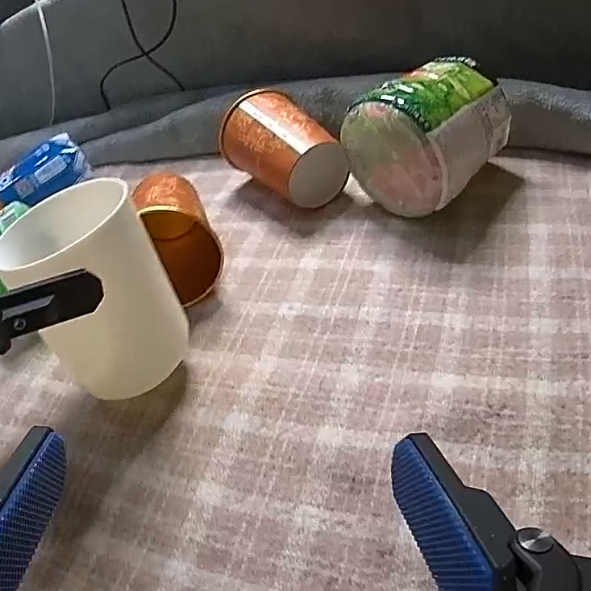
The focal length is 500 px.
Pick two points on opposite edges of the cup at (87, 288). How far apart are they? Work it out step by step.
Real span ~ 11.4 cm
Edges: (46, 197), (136, 397)
Apparent span = sqrt((136 - 46)**2 + (397 - 197)**2) = 219 px
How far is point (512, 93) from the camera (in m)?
0.28
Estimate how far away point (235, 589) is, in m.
0.18
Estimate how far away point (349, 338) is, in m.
0.25
